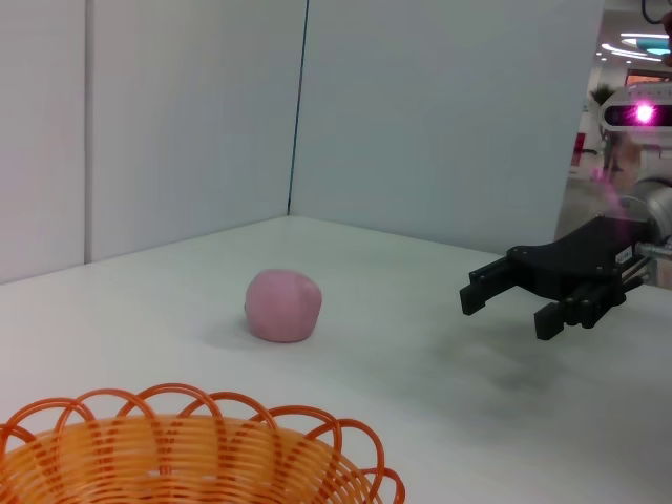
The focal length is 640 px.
Prompt: Of the two, the spot at (114, 321) and the spot at (56, 390), which one is farther back?
Response: spot at (114, 321)

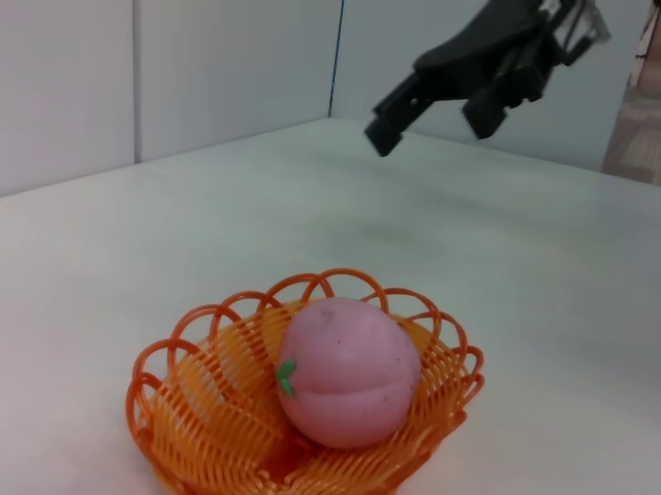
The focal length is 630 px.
Prompt: Of the two, the spot at (114, 47) and the spot at (503, 293), which one is farther back?
Response: spot at (114, 47)

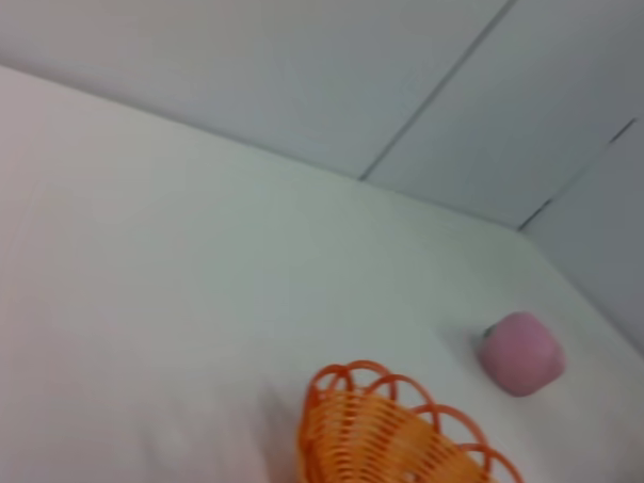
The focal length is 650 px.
Prompt: Of the two, the spot at (109, 470) and the spot at (101, 159), which one is farther back?
Response: spot at (101, 159)

